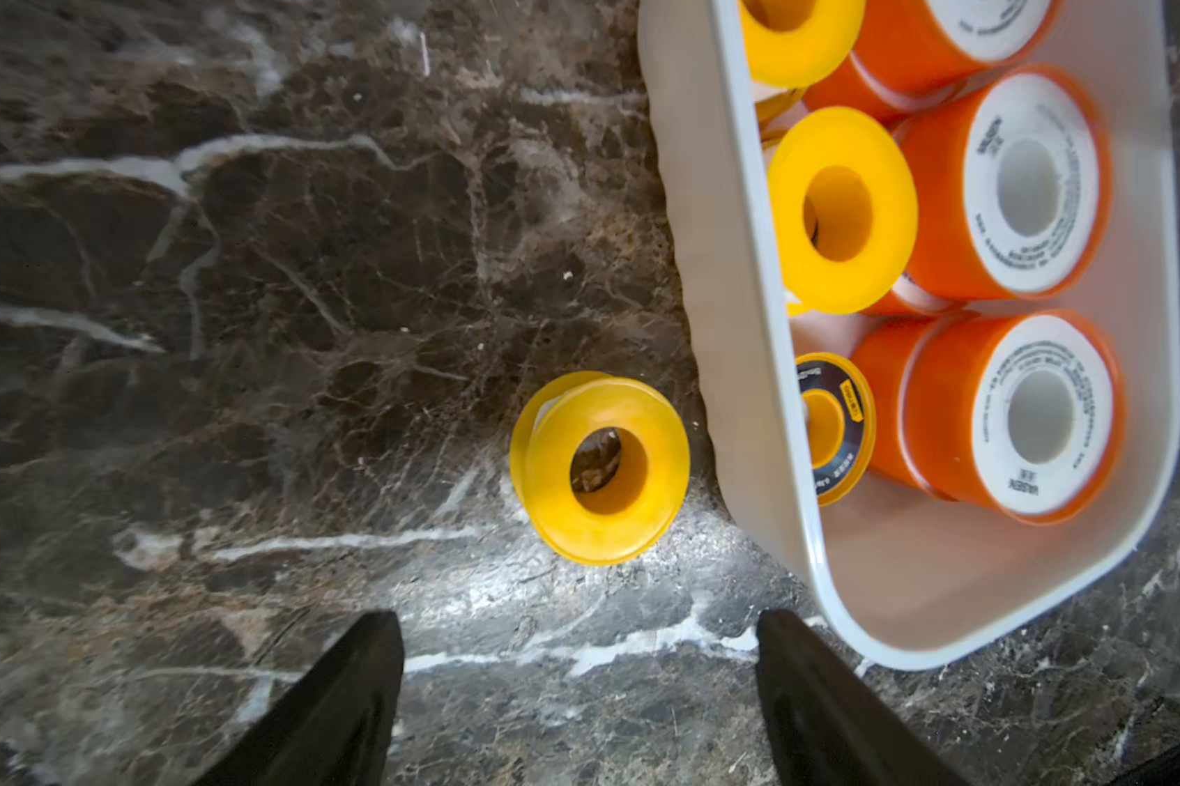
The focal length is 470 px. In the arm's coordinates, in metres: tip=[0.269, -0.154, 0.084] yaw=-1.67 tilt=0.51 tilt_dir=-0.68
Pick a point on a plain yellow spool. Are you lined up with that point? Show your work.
Plain yellow spool: pixel (601, 526)
Going straight down, the gripper lands at: (514, 507)
Error right in the image ~ 0.023 m
Error up in the image ~ 0.000 m
Image right, in the arm's axes = (cos(yaw), sin(yaw)) = (cos(-1.67), sin(-1.67)) = (-0.099, -0.995)
Image up, in the arm's axes = (-sin(yaw), cos(yaw)) = (0.995, -0.099)
Move = error right * image right + error up * image up = 0.023 * (-0.099, -0.995) + 0.000 * (0.995, -0.099) = (-0.002, -0.023) m
Goal = tip + move = (0.269, -0.154) + (-0.002, -0.023) = (0.267, -0.177) m
Length of the move = sqrt((-0.002)**2 + (-0.023)**2) = 0.023 m
Lined up (within 0.02 m)? 0.023 >= 0.02, so no
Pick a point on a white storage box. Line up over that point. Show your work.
White storage box: pixel (926, 575)
Going straight down, the gripper lands at: (514, 507)
Error right in the image ~ 0.142 m
Error up in the image ~ -0.024 m
Image right, in the arm's axes = (cos(yaw), sin(yaw)) = (cos(-1.67), sin(-1.67)) = (-0.099, -0.995)
Image up, in the arm's axes = (-sin(yaw), cos(yaw)) = (0.995, -0.099)
Move = error right * image right + error up * image up = 0.142 * (-0.099, -0.995) + (-0.024) * (0.995, -0.099) = (-0.038, -0.139) m
Goal = tip + move = (0.269, -0.154) + (-0.038, -0.139) = (0.231, -0.293) m
Length of the move = sqrt((-0.038)**2 + (-0.139)**2) = 0.144 m
Lined up before moving (within 0.02 m)? 0.144 >= 0.02, so no
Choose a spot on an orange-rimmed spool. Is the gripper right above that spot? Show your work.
Orange-rimmed spool: pixel (1015, 389)
Going straight down, the gripper lands at: (514, 507)
Error right in the image ~ 0.167 m
Error up in the image ~ 0.039 m
Image right, in the arm's axes = (cos(yaw), sin(yaw)) = (cos(-1.67), sin(-1.67)) = (-0.099, -0.995)
Image up, in the arm's axes = (-sin(yaw), cos(yaw)) = (0.995, -0.099)
Move = error right * image right + error up * image up = 0.167 * (-0.099, -0.995) + 0.039 * (0.995, -0.099) = (0.022, -0.170) m
Goal = tip + move = (0.269, -0.154) + (0.022, -0.170) = (0.291, -0.324) m
Length of the move = sqrt(0.022**2 + (-0.170)**2) = 0.171 m
Lined up (within 0.02 m)? 0.171 >= 0.02, so no
